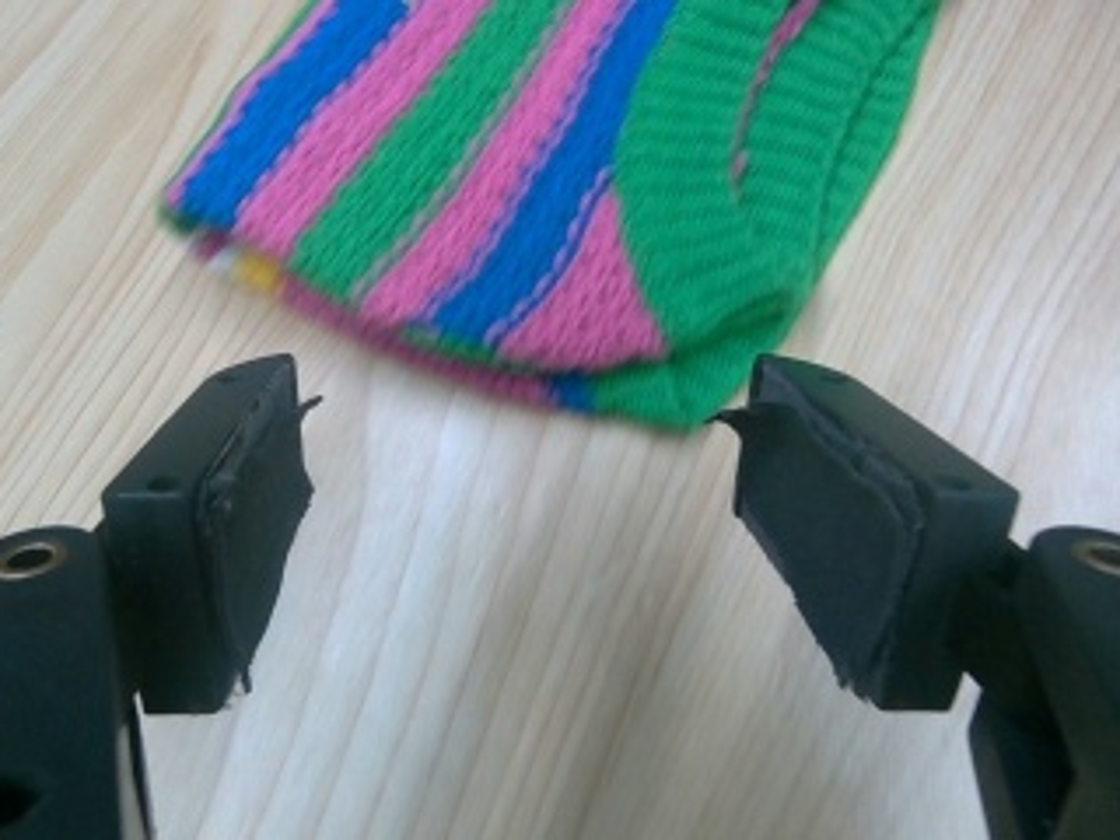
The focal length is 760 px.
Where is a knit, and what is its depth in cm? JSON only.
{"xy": [537, 183], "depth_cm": 15.6}
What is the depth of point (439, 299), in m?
0.152
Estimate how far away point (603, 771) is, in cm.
12.7
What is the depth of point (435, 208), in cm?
15.8
